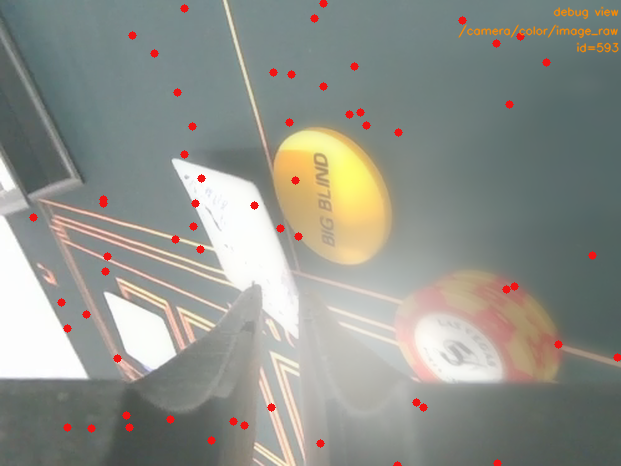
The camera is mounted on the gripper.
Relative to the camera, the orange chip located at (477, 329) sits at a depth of 0.124 m.
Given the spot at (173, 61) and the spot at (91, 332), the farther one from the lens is the spot at (91, 332).
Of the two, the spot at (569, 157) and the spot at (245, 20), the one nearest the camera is the spot at (569, 157).
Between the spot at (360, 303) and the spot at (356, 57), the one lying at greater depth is the spot at (360, 303).
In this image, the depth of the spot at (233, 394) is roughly 0.072 m.
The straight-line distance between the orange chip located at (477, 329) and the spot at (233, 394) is 0.075 m.
